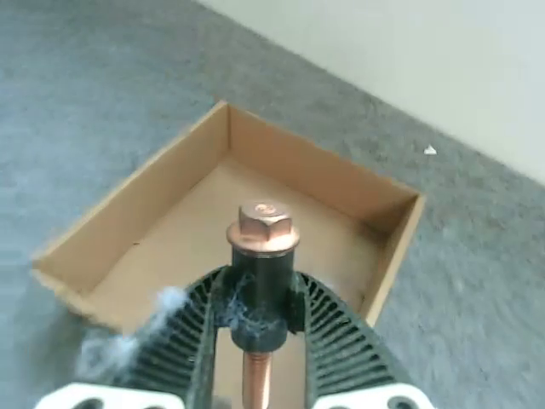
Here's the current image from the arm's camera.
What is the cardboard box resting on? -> The grey floor
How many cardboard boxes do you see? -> One
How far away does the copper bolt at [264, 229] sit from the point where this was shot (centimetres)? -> 9.2 cm
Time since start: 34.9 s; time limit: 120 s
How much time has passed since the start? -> 34.9 s have passed since the start.
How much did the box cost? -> I can't tell from the photo.
